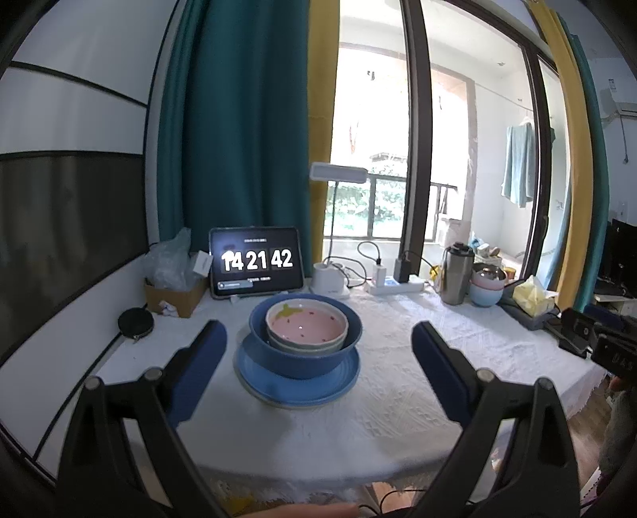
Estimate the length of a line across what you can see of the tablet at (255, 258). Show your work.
Actual size ≈ 17.8 cm
Edge pixels: (255, 227), (257, 293)
Size in the image = √((257 - 255)² + (293 - 227)²) = 66 px
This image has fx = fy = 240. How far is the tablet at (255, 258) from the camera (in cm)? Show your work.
Distance from the camera = focal length · actual size / size in the image = 240 · 17.8 / 66 = 64.7 cm
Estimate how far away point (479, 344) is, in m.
0.427
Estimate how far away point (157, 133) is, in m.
0.474
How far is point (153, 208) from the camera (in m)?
0.529
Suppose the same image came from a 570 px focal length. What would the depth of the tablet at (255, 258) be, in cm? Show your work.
Distance from the camera = focal length · actual size / size in the image = 570 · 17.8 / 66 = 153.7 cm
